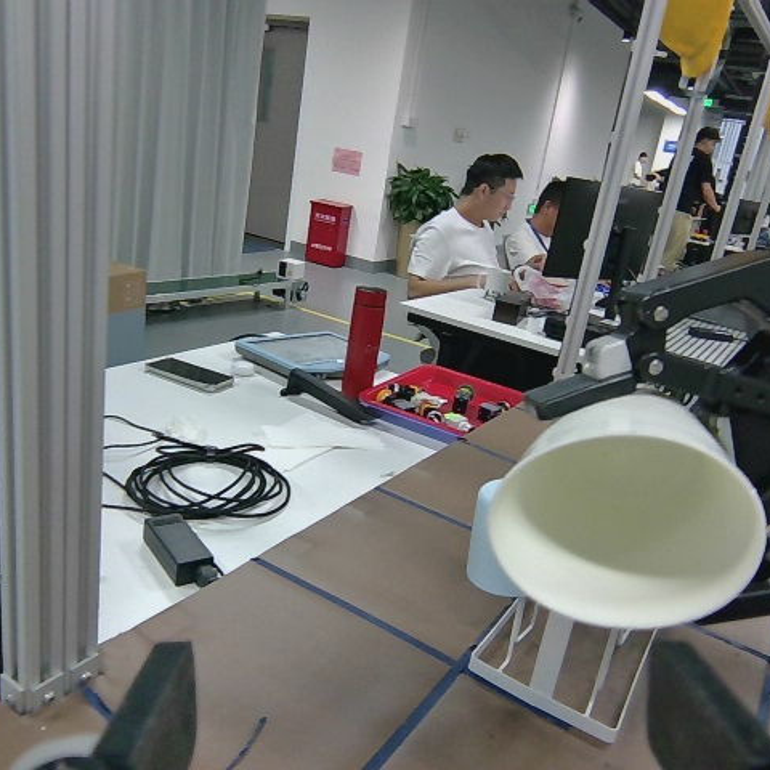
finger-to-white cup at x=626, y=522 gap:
133 millimeters
